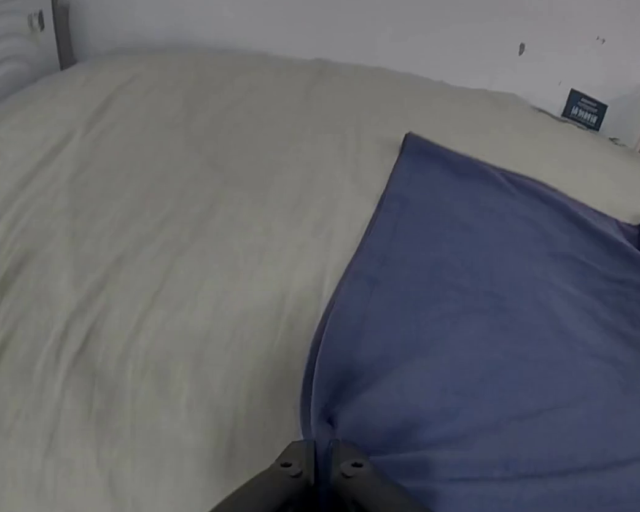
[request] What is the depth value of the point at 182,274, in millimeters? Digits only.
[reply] 247
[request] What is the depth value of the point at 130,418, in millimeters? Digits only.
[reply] 163
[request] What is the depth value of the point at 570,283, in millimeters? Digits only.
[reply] 285
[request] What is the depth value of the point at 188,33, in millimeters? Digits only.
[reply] 984
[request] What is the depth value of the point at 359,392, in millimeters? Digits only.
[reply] 192
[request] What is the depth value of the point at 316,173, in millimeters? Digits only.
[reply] 371
